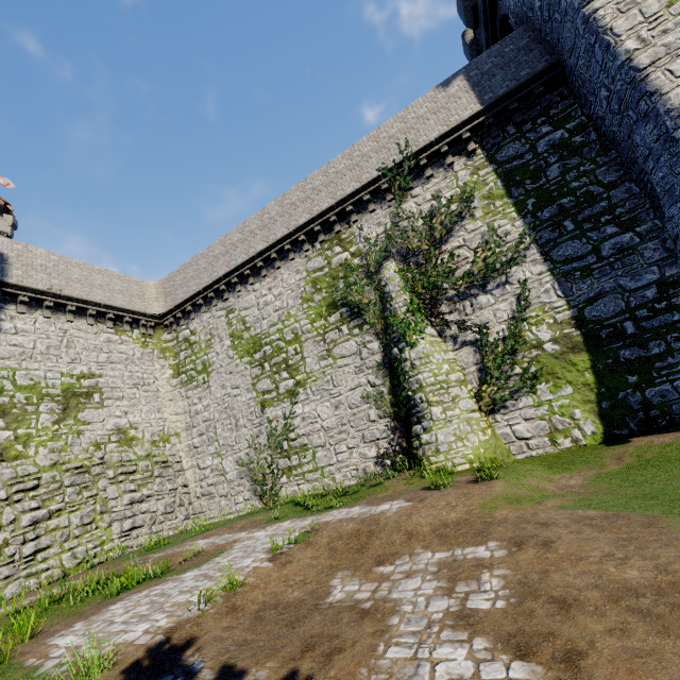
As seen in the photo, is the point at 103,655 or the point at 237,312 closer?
the point at 103,655

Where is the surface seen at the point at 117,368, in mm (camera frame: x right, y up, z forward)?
(-12633, -1598, 19297)

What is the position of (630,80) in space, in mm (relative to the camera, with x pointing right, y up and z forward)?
(8787, 7856, 10281)

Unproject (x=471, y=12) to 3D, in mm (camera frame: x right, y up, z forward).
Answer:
(6868, 17157, 17797)

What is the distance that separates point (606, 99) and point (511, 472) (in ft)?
42.6

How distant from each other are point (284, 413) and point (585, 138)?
56.9ft

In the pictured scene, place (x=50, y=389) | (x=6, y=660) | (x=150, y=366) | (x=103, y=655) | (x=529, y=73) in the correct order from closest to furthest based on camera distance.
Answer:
(x=103, y=655)
(x=6, y=660)
(x=529, y=73)
(x=50, y=389)
(x=150, y=366)

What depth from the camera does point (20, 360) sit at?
1555 cm

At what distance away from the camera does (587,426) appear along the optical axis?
462 inches

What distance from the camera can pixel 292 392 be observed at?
17.5 m

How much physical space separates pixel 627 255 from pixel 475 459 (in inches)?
351

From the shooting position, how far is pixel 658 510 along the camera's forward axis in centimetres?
636

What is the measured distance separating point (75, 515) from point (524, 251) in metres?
21.6

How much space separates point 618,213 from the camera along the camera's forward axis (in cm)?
1221

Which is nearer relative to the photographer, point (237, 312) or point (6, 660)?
point (6, 660)

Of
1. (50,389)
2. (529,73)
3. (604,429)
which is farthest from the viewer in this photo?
(50,389)

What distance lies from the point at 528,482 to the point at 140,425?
19.1 metres

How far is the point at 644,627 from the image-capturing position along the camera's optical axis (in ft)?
11.7

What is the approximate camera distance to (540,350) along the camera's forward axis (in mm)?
12711

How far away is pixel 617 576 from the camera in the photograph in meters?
4.50

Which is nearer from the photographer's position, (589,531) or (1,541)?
(589,531)

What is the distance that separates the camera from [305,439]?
16.7m

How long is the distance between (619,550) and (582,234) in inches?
449
